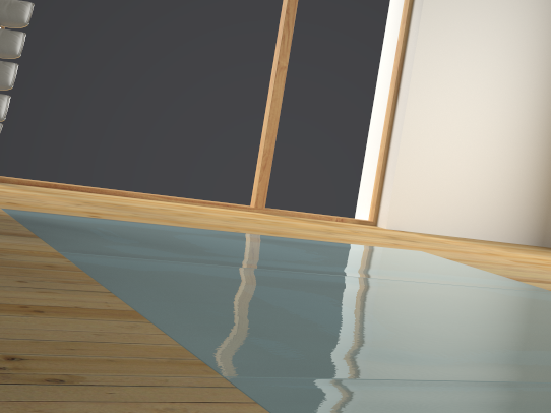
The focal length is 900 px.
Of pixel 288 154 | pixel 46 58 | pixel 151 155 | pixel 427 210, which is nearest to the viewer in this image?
pixel 46 58

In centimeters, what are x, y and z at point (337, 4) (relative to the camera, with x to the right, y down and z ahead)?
(43, -141, 625)

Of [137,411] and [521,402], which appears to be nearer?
[137,411]

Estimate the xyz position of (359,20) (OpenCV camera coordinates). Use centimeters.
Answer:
(60, -132, 635)

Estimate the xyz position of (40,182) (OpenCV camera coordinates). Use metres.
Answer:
(-1.42, -0.15, 5.47)

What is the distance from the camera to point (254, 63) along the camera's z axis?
6.02 m

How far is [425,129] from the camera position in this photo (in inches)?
258

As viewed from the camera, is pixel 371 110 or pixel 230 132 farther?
pixel 371 110

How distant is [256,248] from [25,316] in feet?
6.79

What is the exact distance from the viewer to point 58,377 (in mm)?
1737

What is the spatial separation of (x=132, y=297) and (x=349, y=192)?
403 centimetres

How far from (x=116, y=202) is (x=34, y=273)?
8.35 ft

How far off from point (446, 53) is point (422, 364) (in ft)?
15.0

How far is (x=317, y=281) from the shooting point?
3.48 m

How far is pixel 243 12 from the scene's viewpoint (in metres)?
5.94

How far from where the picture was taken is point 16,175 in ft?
17.8

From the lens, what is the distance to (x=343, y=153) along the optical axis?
6.44 m

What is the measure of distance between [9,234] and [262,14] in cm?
307

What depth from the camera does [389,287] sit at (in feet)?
11.9

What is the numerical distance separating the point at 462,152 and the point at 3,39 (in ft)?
12.3

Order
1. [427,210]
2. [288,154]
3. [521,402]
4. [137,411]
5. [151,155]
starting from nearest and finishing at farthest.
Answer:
[137,411]
[521,402]
[151,155]
[288,154]
[427,210]

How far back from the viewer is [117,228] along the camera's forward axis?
162 inches

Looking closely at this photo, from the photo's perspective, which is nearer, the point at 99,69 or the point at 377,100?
the point at 99,69
